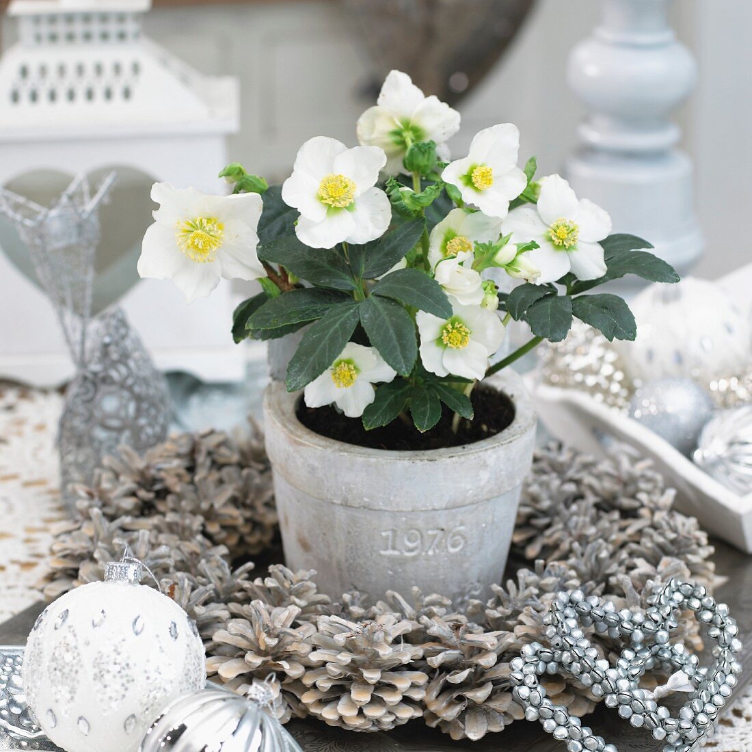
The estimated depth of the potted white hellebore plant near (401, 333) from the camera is 75 centimeters.
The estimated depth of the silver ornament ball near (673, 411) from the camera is 100 centimeters.
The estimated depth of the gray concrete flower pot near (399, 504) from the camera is 81 centimeters.
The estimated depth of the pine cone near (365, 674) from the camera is 77 centimeters.
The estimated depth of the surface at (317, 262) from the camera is 78 centimeters.
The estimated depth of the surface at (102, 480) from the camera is 96 centimeters.
